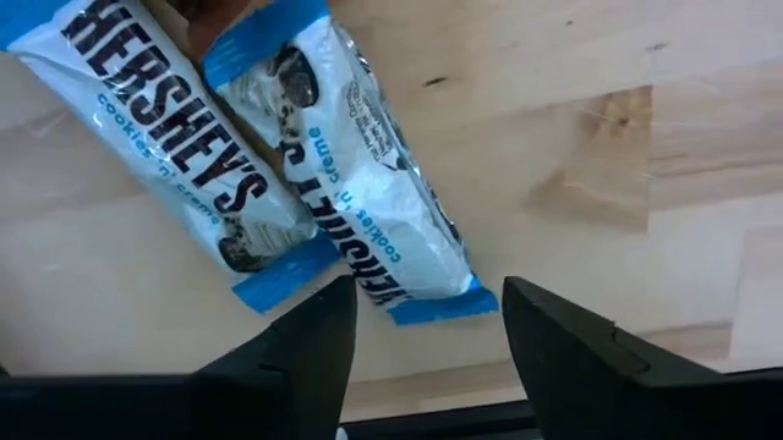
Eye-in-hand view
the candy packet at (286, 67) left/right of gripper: left
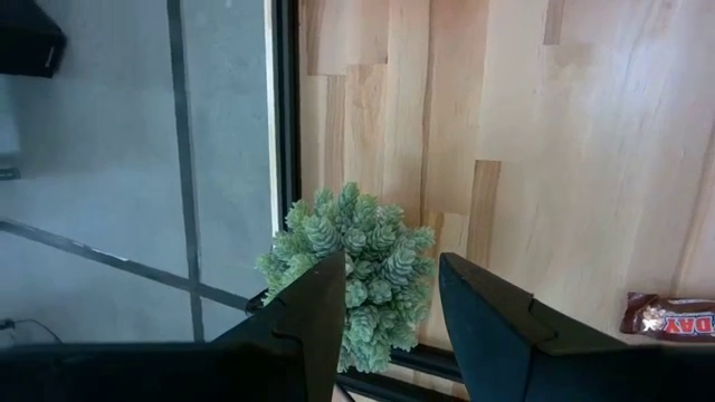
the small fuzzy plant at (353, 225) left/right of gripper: left
